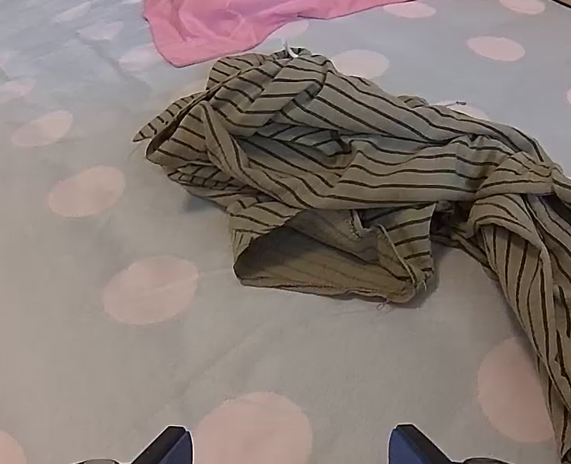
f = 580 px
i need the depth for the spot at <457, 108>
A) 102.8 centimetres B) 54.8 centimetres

B

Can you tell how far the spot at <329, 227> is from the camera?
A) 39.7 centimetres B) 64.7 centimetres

A

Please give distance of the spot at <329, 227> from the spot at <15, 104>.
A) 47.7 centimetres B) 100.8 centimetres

A

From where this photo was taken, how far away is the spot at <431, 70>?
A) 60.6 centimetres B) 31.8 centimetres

A

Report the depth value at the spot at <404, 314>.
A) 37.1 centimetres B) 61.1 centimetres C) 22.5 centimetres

A

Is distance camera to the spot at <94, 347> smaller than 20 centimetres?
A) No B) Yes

A

